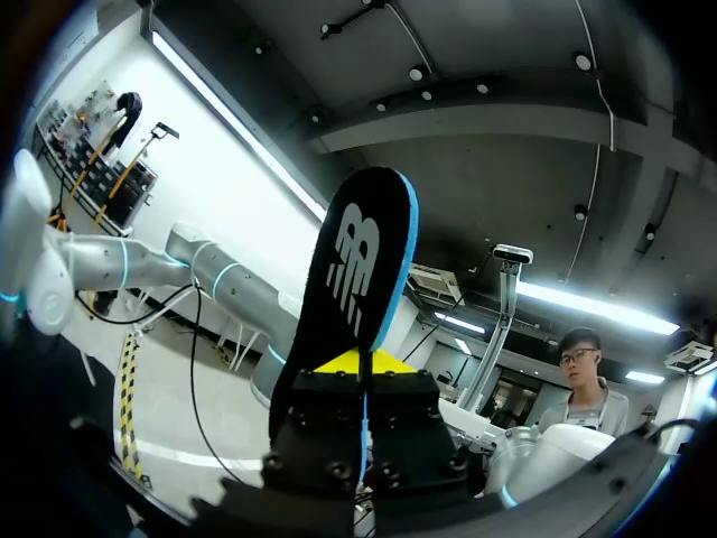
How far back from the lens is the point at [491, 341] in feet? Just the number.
2

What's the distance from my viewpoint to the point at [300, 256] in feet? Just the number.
12

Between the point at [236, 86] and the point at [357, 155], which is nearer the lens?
point at [236, 86]

